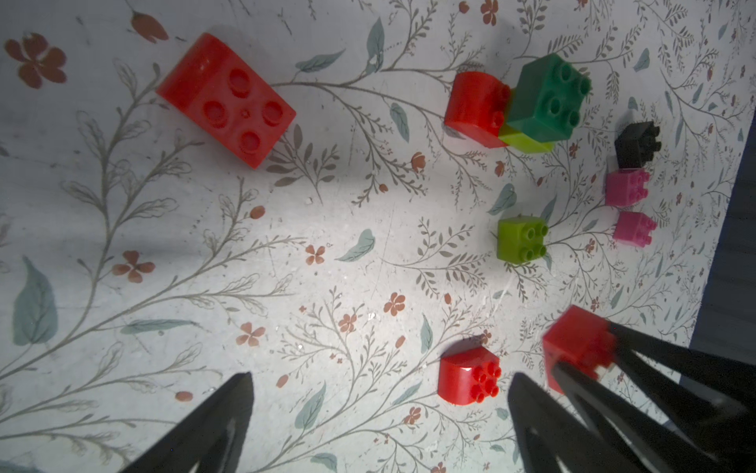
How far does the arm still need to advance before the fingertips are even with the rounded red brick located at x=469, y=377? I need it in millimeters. Along where the gripper points, the separation between its tips and the rounded red brick located at x=469, y=377 is 77 millimeters.
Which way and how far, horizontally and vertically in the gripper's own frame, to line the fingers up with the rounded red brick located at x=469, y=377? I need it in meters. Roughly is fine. To line the gripper up with the rounded red brick located at x=469, y=377 in its own frame, it should move 0.07 meters right and 0.10 meters down.
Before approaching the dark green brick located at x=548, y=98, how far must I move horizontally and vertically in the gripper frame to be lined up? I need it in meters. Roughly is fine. Aligning the claw with the dark green brick located at x=548, y=98 in the gripper's frame takes 0.09 meters right and 0.09 meters up.
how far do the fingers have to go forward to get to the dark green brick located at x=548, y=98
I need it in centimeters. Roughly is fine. To be level with the dark green brick located at x=548, y=98, the gripper must still advance 9 centimeters.
